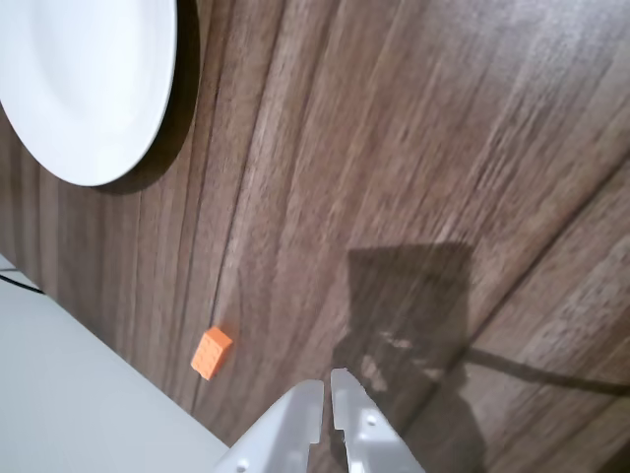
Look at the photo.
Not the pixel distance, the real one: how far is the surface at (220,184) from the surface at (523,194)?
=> About 14.9 cm
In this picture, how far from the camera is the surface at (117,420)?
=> About 29.0 cm
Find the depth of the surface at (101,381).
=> About 31.4 cm
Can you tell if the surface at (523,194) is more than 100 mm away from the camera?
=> Yes
